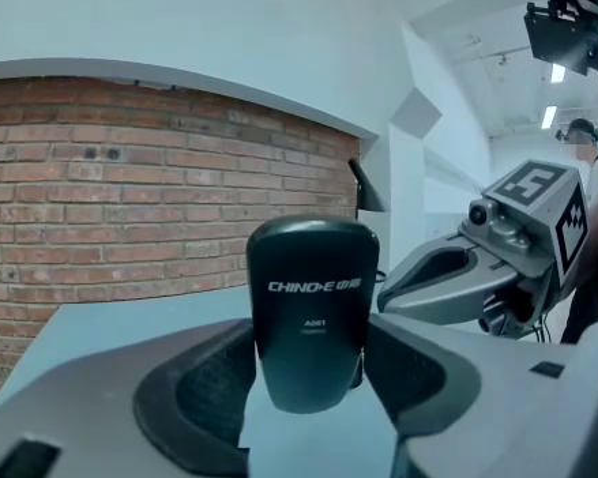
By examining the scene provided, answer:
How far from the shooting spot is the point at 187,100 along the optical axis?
1.751 feet

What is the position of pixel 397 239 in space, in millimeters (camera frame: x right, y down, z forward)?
(491, 7, 972)

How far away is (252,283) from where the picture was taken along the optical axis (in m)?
0.098

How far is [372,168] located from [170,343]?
3.506ft

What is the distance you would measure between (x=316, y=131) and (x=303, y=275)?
906 mm

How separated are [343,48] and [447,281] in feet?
3.558

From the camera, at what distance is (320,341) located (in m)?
0.101

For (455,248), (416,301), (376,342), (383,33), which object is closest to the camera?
(376,342)

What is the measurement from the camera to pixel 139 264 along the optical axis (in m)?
0.536

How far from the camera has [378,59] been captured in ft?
2.653

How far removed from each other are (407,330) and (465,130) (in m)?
3.322

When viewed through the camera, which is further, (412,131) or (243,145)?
(412,131)

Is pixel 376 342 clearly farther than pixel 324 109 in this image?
No

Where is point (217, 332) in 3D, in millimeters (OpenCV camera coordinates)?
(-38, 44, 89)

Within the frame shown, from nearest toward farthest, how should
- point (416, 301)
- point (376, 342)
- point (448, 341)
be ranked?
point (448, 341) < point (376, 342) < point (416, 301)

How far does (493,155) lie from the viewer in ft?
12.546

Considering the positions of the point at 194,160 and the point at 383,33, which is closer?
the point at 194,160

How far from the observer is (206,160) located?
1.998 feet

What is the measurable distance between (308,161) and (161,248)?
2.131 ft

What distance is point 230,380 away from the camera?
0.279 ft

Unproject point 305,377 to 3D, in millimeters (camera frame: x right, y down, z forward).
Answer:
(3, 80, 109)

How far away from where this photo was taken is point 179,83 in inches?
18.34

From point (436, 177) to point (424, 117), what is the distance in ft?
3.634
